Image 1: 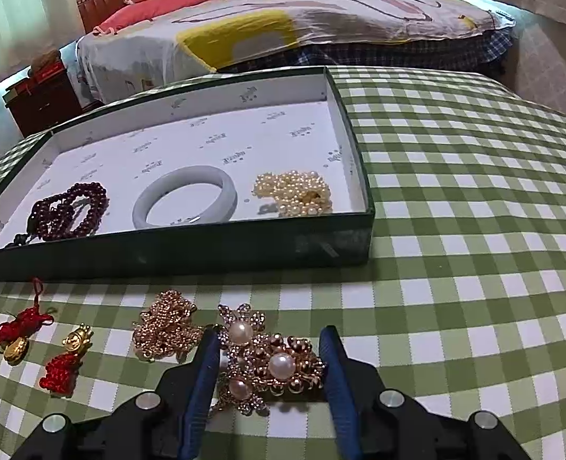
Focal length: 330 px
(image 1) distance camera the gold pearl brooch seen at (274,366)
10.2 cm.

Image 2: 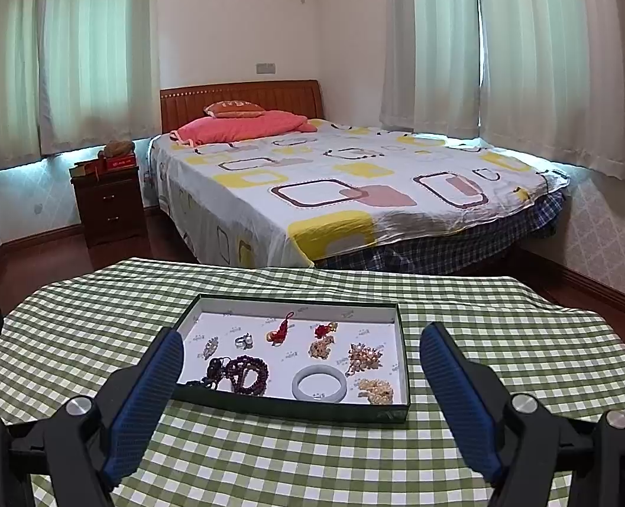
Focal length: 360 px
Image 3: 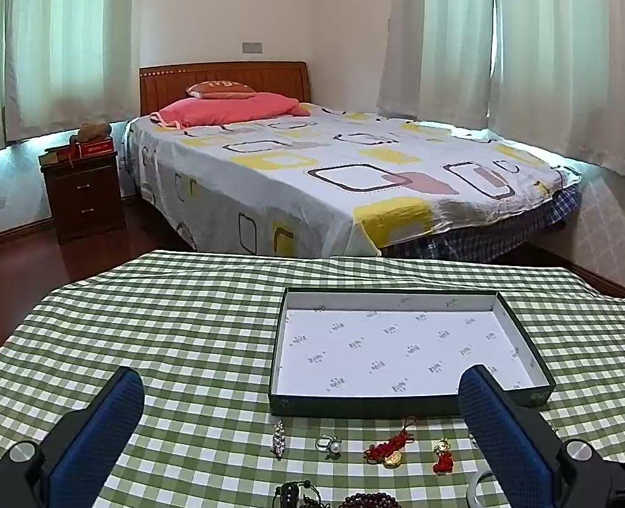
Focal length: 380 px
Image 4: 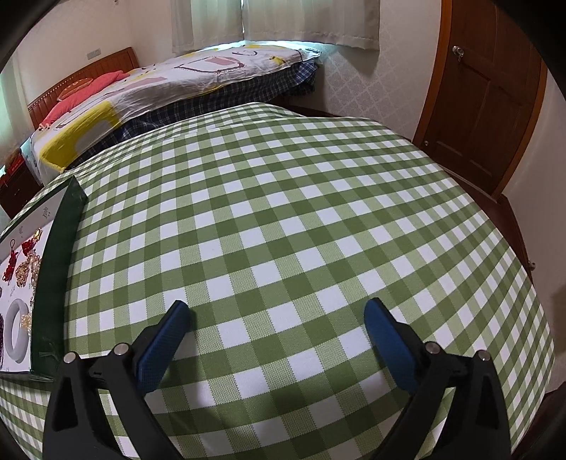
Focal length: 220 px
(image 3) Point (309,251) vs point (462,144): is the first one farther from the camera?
No.

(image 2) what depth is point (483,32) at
149.3 cm.

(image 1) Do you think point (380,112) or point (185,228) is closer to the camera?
Point (185,228).

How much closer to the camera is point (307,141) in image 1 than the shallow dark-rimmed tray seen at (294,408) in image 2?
14.4 cm.

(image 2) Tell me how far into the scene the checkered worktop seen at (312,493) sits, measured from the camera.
30.3 cm.

